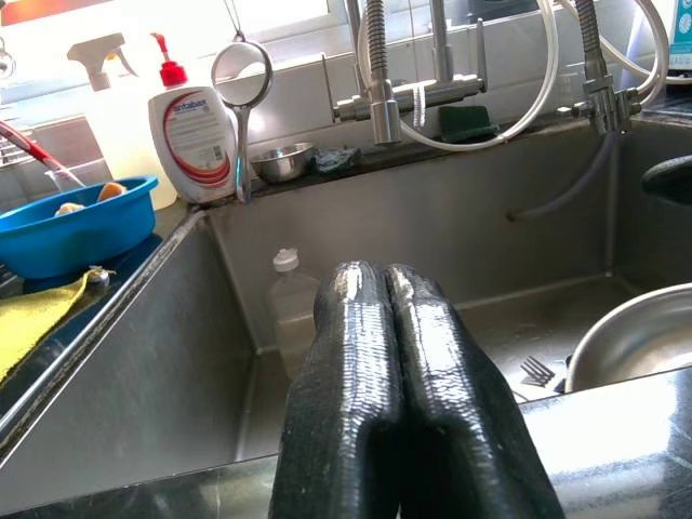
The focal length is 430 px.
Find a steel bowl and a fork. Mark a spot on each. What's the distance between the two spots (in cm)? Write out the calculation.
Steel bowl: at (638, 336), depth ≈ 31.3 cm
Fork: at (537, 371), depth ≈ 48.8 cm
Difference in the image plane ≈ 7.2 cm
Depth difference = 48.8 − 31.3 = 17.5 cm
Total distance = √(difference in the image plane² + depth difference²) = √(7.2² + 17.5²) = 18.9 cm
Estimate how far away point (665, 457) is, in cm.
11.8
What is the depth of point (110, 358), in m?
0.28
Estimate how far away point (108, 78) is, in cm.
50.6
